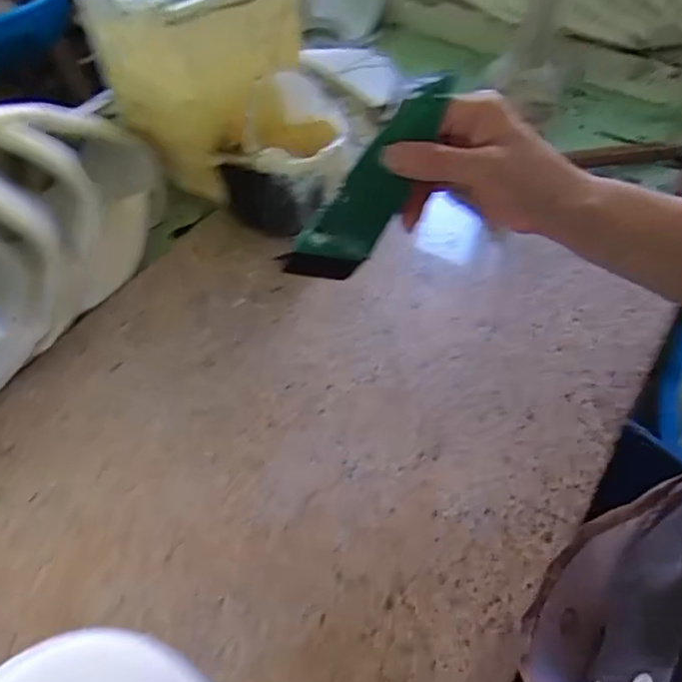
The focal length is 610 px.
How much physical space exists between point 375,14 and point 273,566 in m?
0.757

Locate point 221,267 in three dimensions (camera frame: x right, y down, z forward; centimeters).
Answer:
(-10.4, -6.3, 51.6)

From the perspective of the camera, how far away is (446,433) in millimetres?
426

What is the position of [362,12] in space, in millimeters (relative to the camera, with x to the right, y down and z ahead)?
(29, -449, 830)

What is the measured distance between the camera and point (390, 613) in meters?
0.352

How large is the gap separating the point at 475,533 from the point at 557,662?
8.2 cm

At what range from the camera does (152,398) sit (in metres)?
0.435

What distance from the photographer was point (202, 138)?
0.510m

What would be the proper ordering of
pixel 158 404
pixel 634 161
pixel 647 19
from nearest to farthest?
pixel 158 404
pixel 634 161
pixel 647 19

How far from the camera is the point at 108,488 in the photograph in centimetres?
38.7

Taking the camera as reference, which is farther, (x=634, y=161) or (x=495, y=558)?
(x=634, y=161)

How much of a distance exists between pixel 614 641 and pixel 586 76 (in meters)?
0.649

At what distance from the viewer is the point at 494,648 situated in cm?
34.2

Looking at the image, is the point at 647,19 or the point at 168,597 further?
the point at 647,19

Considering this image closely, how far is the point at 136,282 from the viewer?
50.4 cm

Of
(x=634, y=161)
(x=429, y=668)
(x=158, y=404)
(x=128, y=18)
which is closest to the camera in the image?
(x=429, y=668)

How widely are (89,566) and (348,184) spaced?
274mm

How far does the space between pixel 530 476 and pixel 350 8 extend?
69.8 centimetres

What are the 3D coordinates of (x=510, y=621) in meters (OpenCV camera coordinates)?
(0.096, 0.160, 0.350)

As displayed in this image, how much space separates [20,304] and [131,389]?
0.104 metres

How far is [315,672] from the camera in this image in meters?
0.332

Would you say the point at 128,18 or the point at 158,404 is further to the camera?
the point at 128,18

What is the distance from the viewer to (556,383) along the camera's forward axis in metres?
0.454
